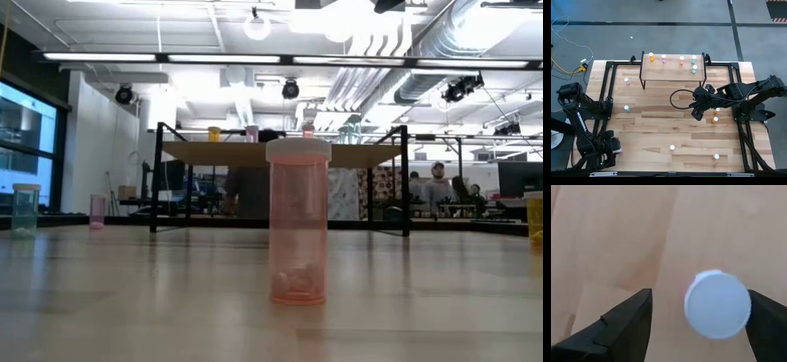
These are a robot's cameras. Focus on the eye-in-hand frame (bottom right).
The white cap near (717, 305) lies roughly 0.02 m from the fingertips.
